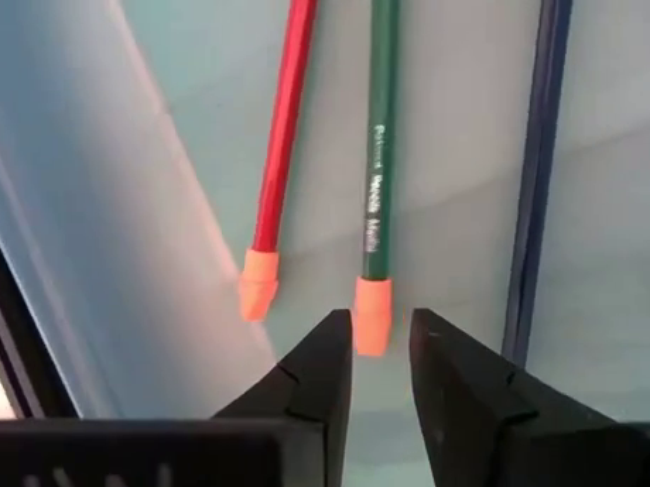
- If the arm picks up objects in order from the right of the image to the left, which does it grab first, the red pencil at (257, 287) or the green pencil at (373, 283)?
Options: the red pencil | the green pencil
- the green pencil
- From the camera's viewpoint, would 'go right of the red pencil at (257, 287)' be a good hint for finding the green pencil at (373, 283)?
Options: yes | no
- yes
